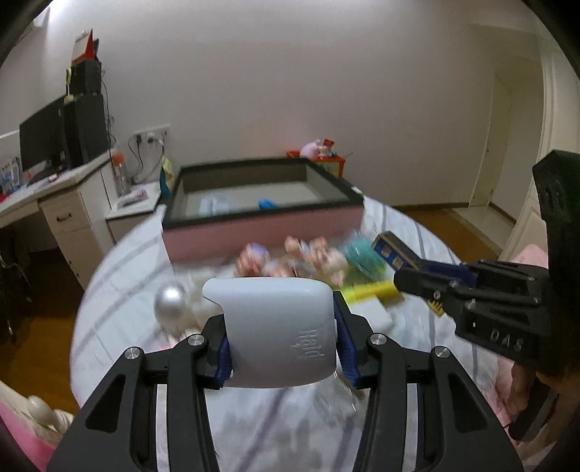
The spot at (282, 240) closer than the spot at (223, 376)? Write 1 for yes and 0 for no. 0
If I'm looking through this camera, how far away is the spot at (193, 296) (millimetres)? approx. 168 millimeters
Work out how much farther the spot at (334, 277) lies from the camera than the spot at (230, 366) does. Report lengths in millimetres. approx. 152 millimeters
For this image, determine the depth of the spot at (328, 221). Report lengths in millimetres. approx. 307 millimeters
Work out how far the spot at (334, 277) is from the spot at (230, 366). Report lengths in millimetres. approx. 169 millimeters
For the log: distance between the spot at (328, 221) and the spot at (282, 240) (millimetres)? approx. 69 millimeters
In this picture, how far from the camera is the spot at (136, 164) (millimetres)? approx. 1116 millimeters
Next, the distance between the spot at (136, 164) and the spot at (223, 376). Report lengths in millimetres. approx. 1479 millimeters
